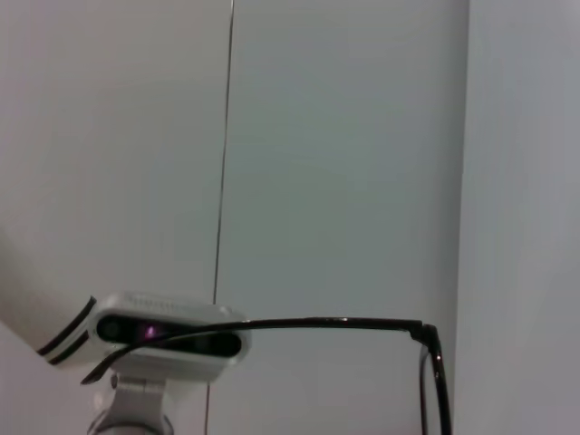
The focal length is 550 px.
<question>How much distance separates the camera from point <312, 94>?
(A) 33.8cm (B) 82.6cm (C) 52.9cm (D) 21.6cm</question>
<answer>B</answer>
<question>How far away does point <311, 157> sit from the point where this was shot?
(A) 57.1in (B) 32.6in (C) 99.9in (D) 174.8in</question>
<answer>B</answer>
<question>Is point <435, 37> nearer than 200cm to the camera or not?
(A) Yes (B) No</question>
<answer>A</answer>
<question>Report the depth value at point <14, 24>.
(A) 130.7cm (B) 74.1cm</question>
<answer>B</answer>
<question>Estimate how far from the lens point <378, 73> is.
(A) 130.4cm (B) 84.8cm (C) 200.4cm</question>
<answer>B</answer>
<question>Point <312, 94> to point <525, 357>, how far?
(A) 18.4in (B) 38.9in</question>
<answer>A</answer>
